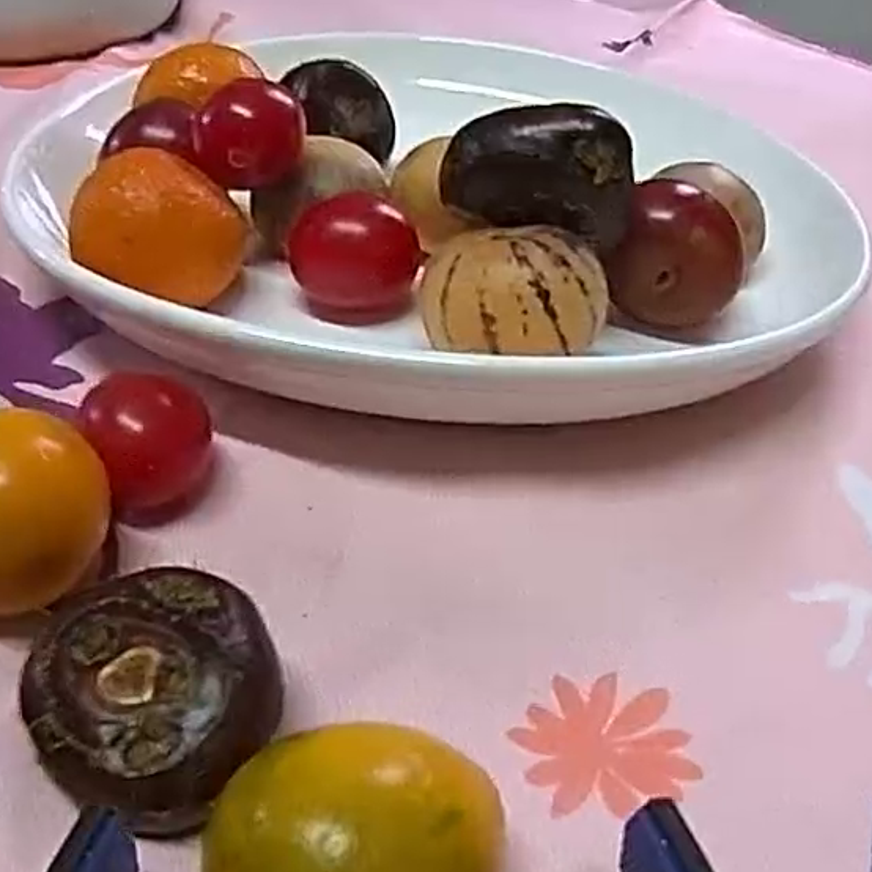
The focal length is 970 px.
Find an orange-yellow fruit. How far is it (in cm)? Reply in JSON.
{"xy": [5, 509], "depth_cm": 15.3}
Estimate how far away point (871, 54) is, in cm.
80.1
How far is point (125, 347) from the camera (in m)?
0.233
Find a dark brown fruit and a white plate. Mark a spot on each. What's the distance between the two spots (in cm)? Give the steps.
Dark brown fruit: pixel (155, 679), depth ~ 14.3 cm
White plate: pixel (258, 339), depth ~ 18.1 cm
Gap across the image ~ 6.2 cm
Depth gap = 18.1 - 14.3 = 3.8 cm
Total distance = sqrt(gap across the image**2 + depth gap**2) = sqrt(6.2**2 + 3.8**2) = 7.3 cm
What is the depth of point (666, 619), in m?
0.181
